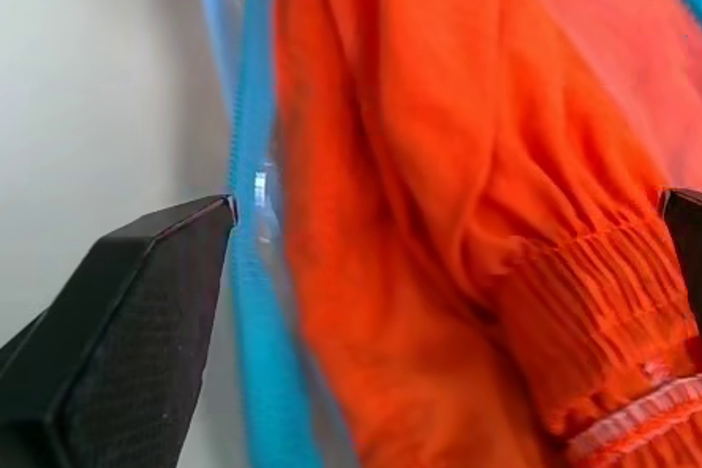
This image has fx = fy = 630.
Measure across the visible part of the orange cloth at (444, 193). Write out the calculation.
True size ≈ 7.8 cm
Opposite edges: (287, 247), (633, 129)
Size in the image = √((633 − 287)² + (247 − 129)²) = 366 px
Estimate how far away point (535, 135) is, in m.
0.131
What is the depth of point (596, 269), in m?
0.117
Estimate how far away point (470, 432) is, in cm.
10.9
